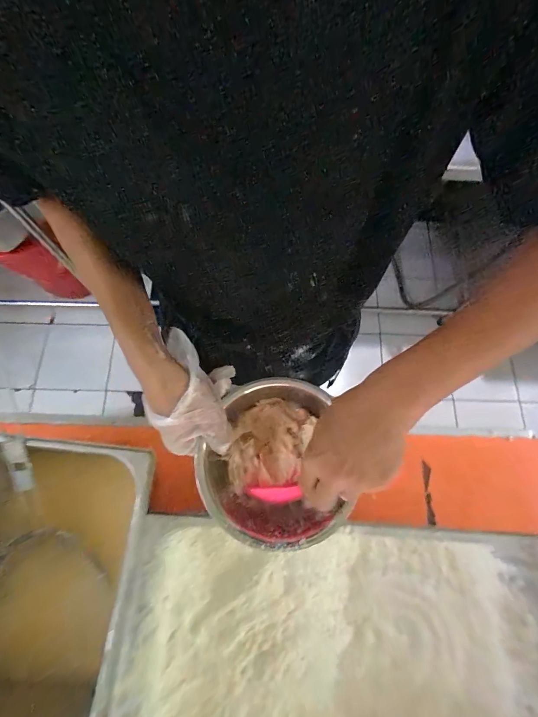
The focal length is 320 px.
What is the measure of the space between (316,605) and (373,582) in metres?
0.10

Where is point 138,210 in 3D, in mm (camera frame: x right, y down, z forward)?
(-156, -178, 387)

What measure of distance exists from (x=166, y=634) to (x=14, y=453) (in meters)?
0.32

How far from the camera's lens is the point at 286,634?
48.1 centimetres

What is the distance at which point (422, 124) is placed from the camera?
0.29 meters

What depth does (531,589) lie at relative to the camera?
0.42m

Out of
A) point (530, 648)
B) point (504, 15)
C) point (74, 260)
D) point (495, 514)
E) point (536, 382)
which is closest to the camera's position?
point (504, 15)

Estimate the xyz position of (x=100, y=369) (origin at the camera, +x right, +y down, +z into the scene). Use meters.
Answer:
(-0.772, 0.049, 1.480)

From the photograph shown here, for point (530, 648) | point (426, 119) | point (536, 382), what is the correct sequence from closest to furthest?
point (426, 119) < point (530, 648) < point (536, 382)

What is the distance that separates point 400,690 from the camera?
1.539 feet

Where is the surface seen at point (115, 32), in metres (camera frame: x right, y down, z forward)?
(-0.149, -0.316, 0.313)

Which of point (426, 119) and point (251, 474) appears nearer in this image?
point (426, 119)

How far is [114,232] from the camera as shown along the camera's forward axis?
0.38 meters

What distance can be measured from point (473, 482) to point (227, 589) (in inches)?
18.79

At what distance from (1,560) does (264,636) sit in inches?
15.46

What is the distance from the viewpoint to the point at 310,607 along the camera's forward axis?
1.626ft

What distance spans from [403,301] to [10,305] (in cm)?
190.3

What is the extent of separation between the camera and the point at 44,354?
58.44 inches

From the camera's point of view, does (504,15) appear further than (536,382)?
No

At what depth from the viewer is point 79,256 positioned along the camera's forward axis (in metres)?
0.34

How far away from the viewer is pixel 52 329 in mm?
1523

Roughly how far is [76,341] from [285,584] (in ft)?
4.78
